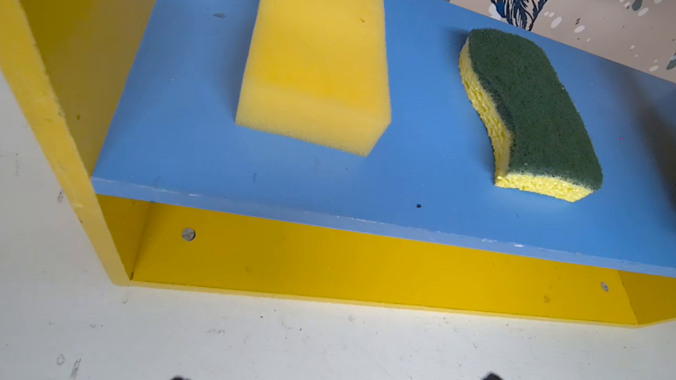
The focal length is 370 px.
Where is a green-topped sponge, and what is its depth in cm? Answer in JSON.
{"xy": [547, 161], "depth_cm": 21.0}
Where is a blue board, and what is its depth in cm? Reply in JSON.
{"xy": [180, 156], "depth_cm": 16.4}
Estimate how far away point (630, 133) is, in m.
0.299
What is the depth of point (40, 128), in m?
0.122
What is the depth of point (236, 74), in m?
0.196
